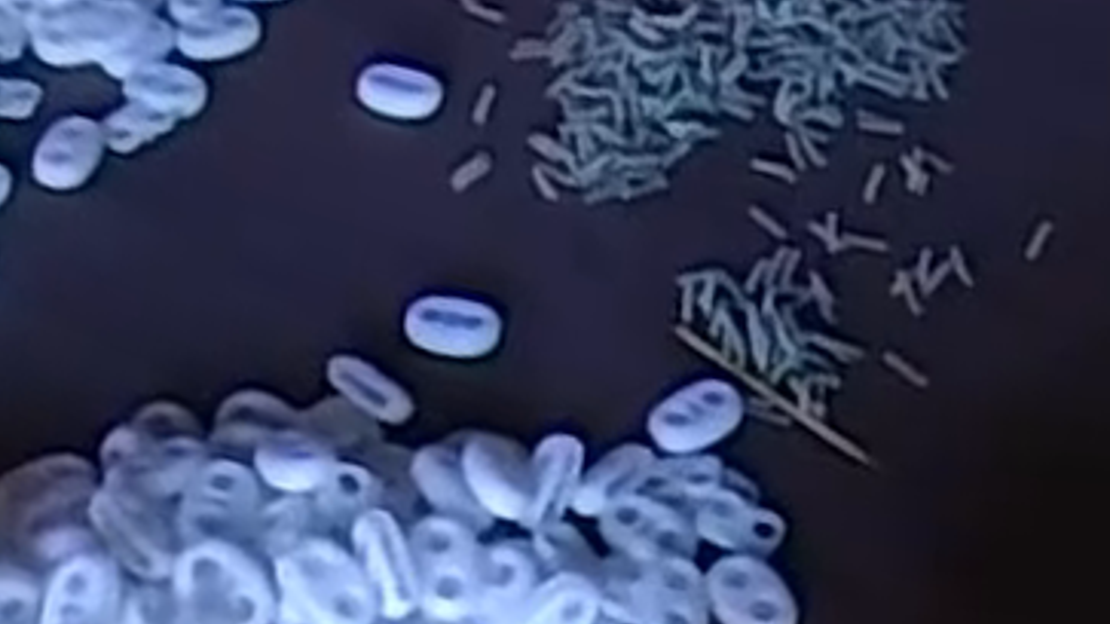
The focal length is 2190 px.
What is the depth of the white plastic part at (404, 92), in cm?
56.7
